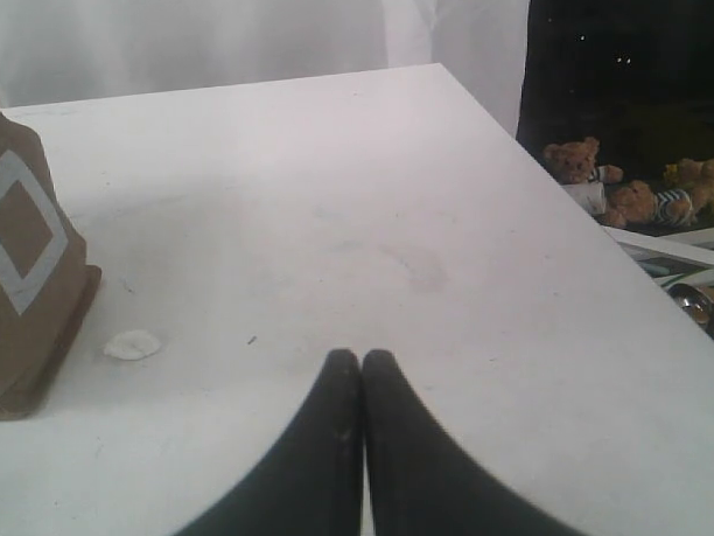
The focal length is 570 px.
Depth-wise, the surface at 456,478 or the surface at 40,214: which comes first?
Answer: That would be the surface at 456,478.
The surface at 513,94 and the pouch located at 26,278: which of them is farther from the lens?
Answer: Looks like the surface at 513,94.
From the camera's viewpoint, is the surface at 124,398 closer in than the surface at 370,418?
Answer: No
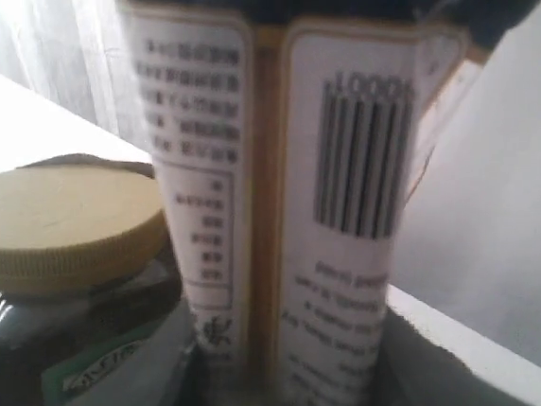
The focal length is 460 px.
The surface at 294,308 and the big olive-lidded jar located at 61,224: which of them is farther from the lens?
Answer: Looks like the big olive-lidded jar located at 61,224.
From the camera's viewpoint, is the surface at 78,238 closer in than the surface at 517,239?
Answer: Yes
